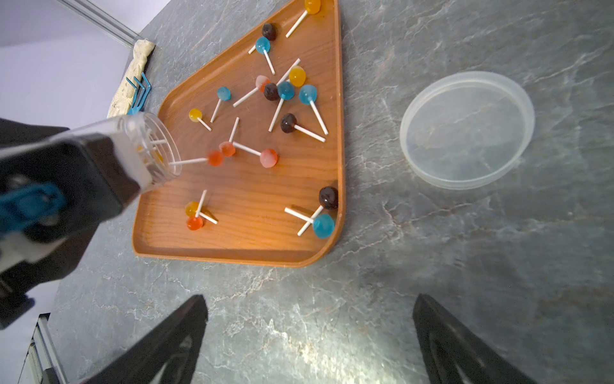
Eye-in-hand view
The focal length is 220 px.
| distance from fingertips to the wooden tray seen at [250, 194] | 11.9 centimeters |
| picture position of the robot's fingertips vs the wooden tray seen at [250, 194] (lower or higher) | lower |
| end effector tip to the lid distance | 11.9 centimeters |
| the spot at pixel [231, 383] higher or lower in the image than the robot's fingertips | lower |
